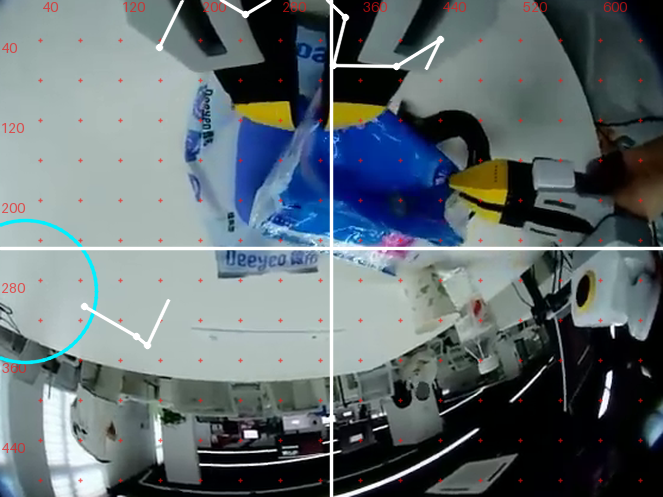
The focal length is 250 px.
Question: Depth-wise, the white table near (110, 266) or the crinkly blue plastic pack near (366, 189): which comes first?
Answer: The crinkly blue plastic pack.

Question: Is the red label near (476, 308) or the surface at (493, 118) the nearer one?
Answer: The surface at (493, 118).

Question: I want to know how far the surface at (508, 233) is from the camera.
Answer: Around 33.8 centimetres.

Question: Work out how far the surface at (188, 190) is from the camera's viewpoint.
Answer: Around 17.0 centimetres.

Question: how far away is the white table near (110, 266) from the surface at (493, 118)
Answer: Around 43.4 centimetres.

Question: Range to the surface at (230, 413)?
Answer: Around 135.1 centimetres.

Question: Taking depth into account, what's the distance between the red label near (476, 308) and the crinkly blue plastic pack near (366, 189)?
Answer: Around 29.8 centimetres.

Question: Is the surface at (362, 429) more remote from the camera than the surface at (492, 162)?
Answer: Yes.

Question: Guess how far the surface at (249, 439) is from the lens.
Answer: Around 441.7 centimetres.

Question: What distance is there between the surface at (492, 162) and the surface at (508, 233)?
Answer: Around 26.6 centimetres.

